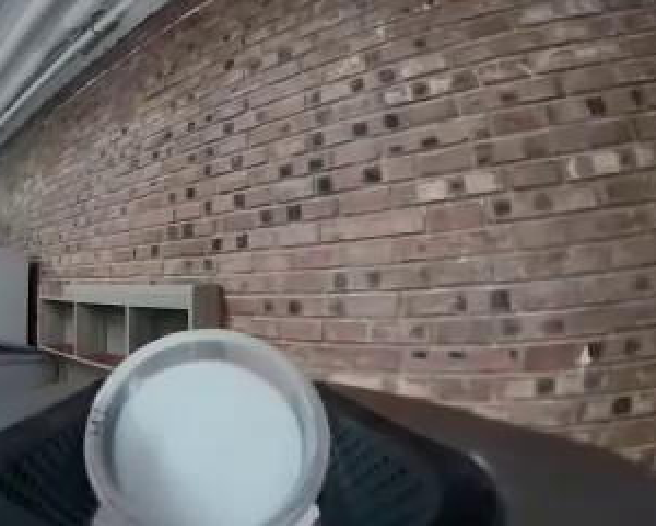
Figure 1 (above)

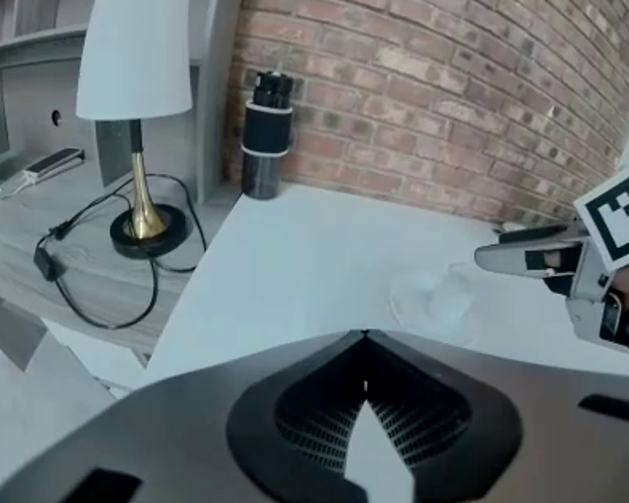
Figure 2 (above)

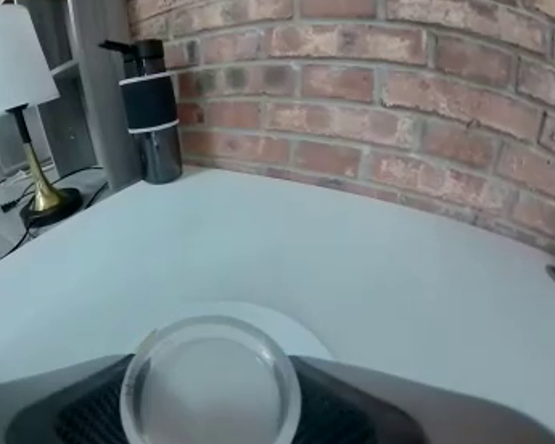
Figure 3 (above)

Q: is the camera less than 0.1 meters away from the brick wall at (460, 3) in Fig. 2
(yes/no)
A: no
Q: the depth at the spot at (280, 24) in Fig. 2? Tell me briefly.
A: The camera is 0.367 meters from the spot at (280, 24) in Fig. 2.
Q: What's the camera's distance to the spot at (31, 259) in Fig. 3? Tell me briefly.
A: That's 0.202 meters.
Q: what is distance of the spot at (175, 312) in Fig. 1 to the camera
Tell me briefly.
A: Maybe 0.911 meters.
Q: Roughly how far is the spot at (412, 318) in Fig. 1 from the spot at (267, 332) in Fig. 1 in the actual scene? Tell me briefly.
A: About 0.346 meters.
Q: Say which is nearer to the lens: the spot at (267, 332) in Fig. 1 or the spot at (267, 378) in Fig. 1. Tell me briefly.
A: I'd say the spot at (267, 378) in Fig. 1.
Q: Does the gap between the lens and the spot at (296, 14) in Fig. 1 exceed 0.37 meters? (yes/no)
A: yes
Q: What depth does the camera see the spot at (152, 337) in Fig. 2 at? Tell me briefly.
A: 0.265 meters, roughly.
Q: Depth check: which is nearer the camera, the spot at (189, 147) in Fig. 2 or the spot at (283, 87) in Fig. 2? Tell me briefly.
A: Closer: the spot at (283, 87) in Fig. 2
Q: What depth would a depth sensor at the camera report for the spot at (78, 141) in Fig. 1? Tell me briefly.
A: Close to 1.179 meters.
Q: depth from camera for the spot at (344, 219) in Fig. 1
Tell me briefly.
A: Somewhere near 0.781 meters.
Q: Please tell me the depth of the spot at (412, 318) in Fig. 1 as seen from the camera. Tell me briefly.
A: Approximately 0.728 meters.
